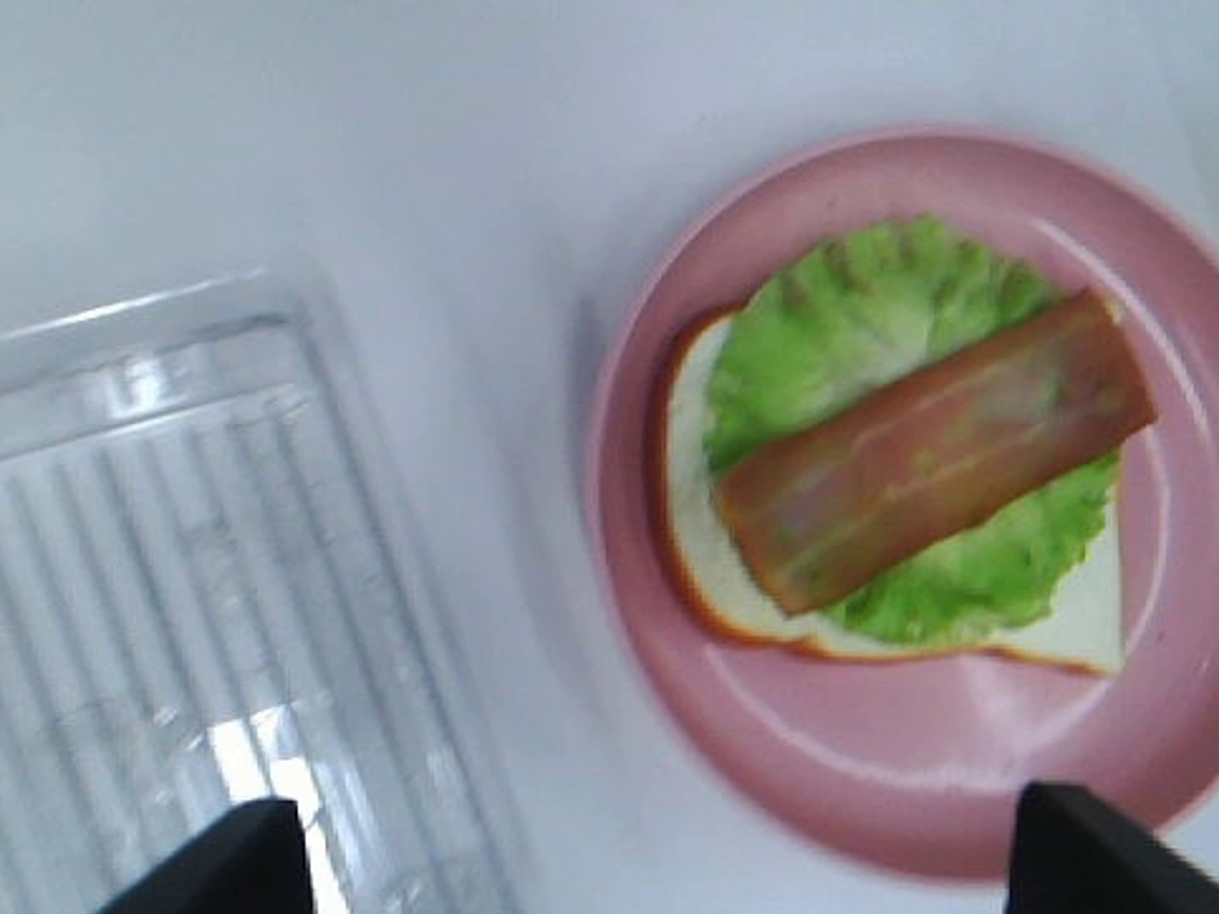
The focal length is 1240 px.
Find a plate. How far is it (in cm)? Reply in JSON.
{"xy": [899, 763], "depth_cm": 35.3}
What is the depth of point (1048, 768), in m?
0.360
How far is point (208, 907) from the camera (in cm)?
9.4
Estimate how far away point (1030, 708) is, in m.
0.363
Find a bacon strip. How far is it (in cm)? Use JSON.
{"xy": [831, 503], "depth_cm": 32.4}
